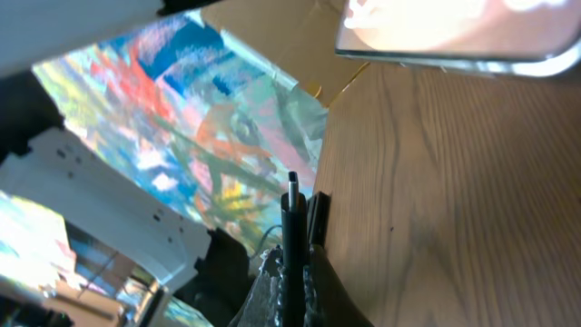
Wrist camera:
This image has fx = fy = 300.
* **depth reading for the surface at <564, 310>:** 17 cm
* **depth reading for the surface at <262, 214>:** 126 cm
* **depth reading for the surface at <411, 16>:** 7 cm
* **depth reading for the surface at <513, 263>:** 21 cm
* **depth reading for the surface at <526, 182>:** 23 cm
